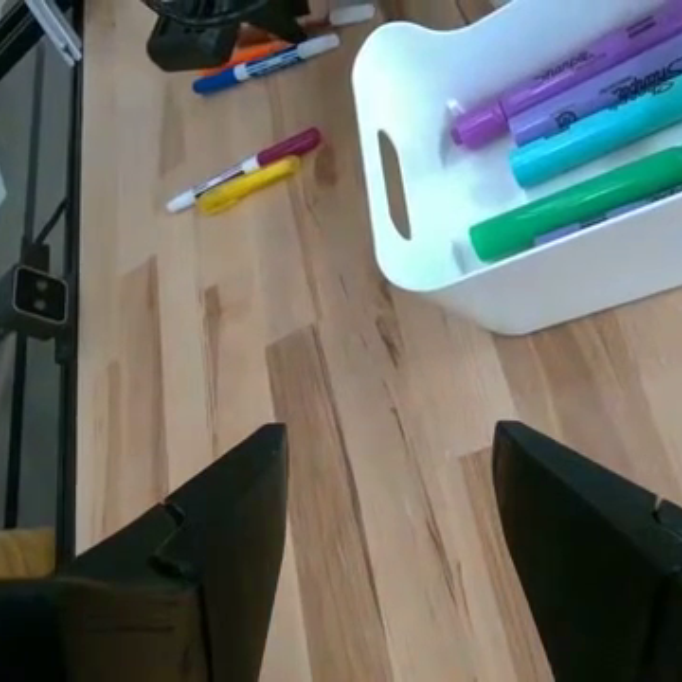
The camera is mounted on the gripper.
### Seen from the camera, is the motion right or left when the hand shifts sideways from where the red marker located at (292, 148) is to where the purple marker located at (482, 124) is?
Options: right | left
right

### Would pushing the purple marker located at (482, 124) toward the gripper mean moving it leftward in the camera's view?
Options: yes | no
yes

